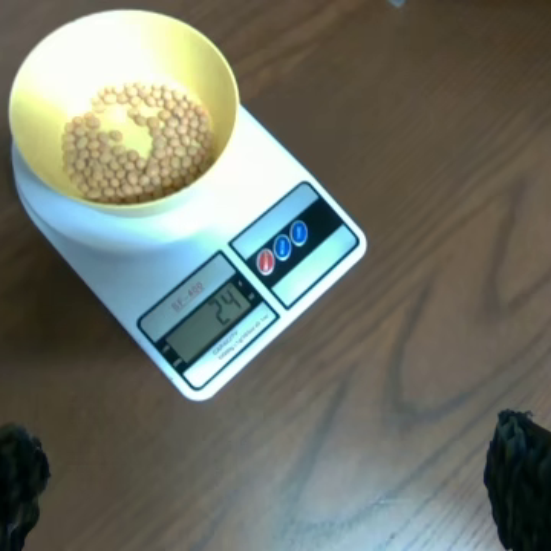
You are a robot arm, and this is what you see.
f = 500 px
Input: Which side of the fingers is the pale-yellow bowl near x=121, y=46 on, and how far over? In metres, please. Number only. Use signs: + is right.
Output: -0.085
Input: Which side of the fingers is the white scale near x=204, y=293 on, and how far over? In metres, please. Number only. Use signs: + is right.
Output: -0.037
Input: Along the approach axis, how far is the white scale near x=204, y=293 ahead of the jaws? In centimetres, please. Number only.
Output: 19.4
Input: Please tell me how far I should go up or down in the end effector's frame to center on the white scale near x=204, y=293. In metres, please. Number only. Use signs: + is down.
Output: 0.069
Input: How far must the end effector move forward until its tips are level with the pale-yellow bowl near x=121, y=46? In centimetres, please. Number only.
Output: 24.8
